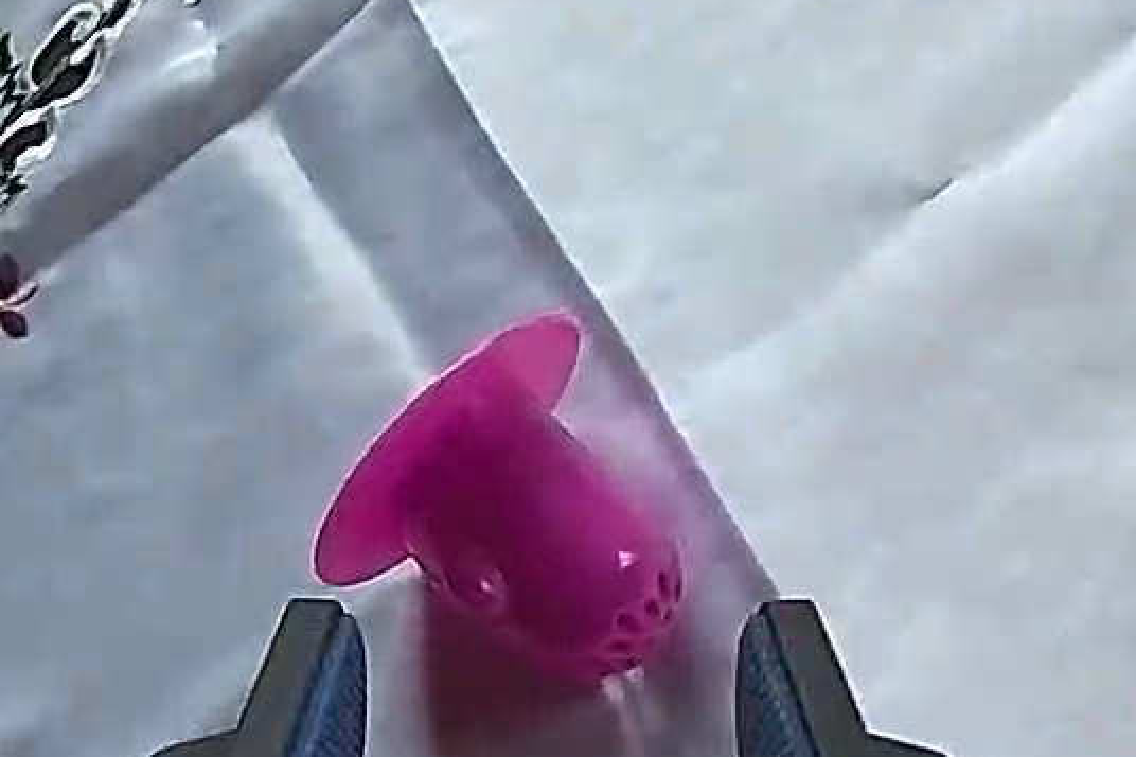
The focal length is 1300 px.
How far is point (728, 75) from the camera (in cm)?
26.2
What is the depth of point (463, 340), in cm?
25.3
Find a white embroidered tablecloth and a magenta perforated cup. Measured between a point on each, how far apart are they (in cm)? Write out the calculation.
White embroidered tablecloth: pixel (1105, 181), depth ≈ 21.3 cm
Magenta perforated cup: pixel (524, 522), depth ≈ 18.9 cm
Offset across the image ≈ 11.4 cm
Depth offset = 21.3 − 18.9 = 2.4 cm
Distance = √(offset across the image² + depth offset²) = √(11.4² + 2.4²) = 11.6 cm
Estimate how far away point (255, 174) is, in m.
0.306
